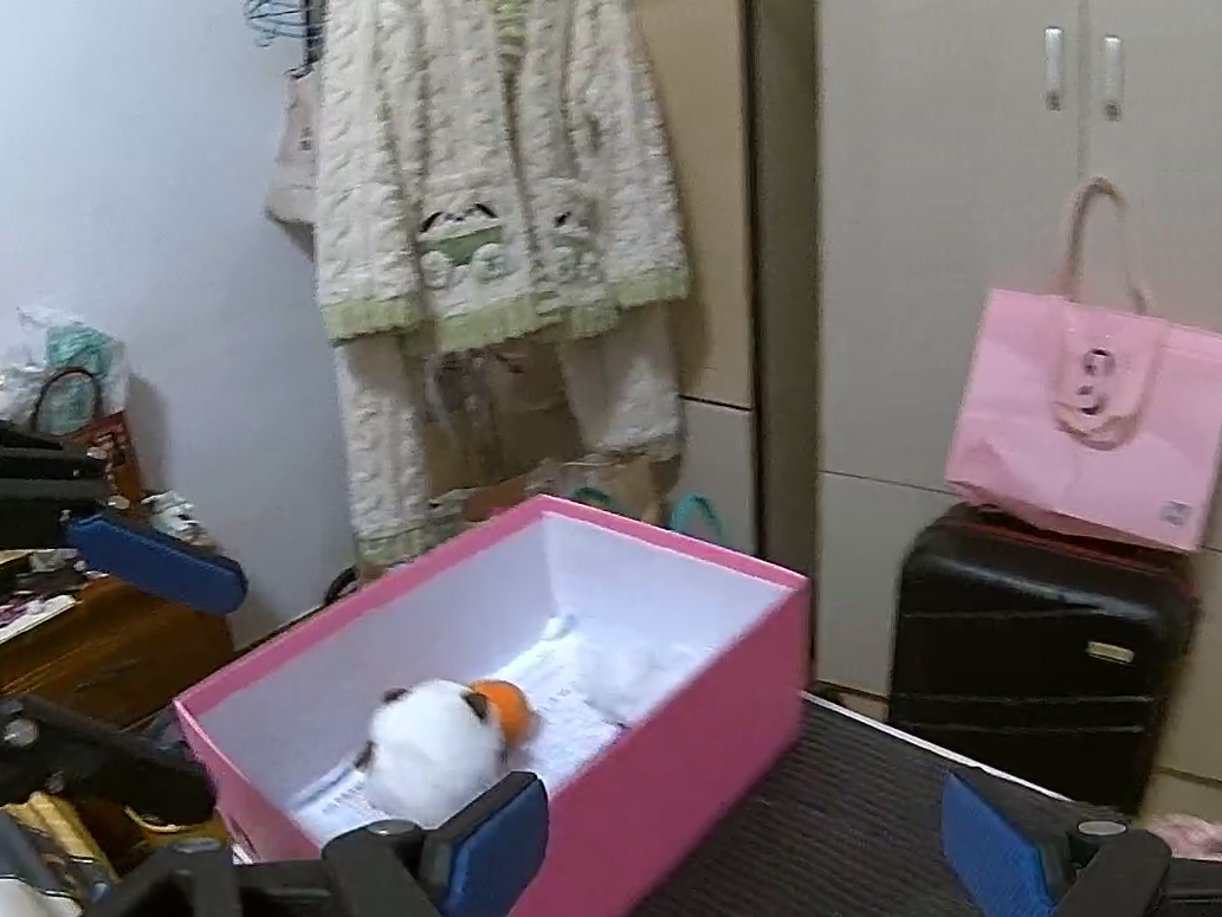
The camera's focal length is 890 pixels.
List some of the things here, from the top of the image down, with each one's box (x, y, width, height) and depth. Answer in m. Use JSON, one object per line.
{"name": "black suitcase", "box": [888, 506, 309, 306], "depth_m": 0.993}
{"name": "orange ball", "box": [468, 679, 64, 65], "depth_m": 0.522}

